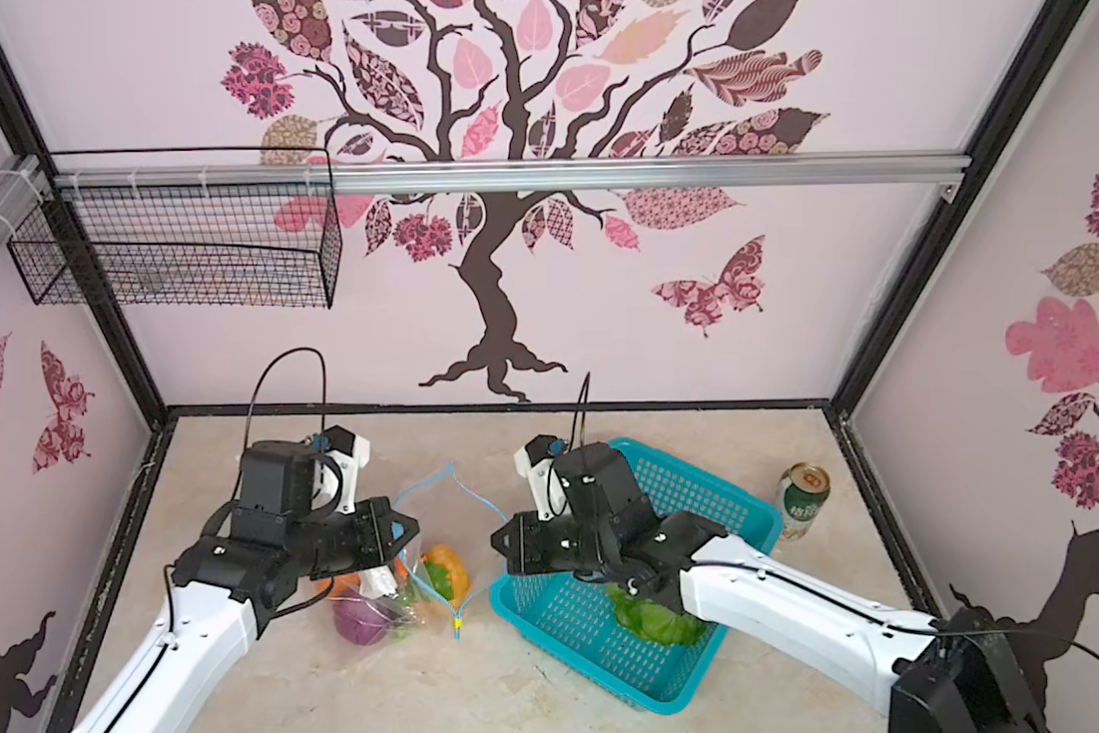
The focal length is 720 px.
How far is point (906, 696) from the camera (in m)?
0.446
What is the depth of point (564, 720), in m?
0.903
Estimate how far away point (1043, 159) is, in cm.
87.1
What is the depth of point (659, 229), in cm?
104.0
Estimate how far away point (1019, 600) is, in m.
0.857
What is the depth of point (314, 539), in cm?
67.0
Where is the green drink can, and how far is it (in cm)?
(803, 489), 98.6 cm
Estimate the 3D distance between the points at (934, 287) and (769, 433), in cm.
31.2
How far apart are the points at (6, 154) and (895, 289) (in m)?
1.224
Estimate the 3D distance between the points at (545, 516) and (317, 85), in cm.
58.4
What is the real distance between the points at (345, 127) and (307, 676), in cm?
70.3
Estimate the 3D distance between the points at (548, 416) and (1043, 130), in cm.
73.2
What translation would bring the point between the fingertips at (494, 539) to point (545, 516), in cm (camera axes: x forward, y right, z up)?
-8.4, 5.1, 3.2
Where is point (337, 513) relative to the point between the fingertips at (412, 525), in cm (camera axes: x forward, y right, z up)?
-10.8, -6.3, 1.9
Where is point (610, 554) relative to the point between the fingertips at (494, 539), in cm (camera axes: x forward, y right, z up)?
-19.6, 9.8, 0.4
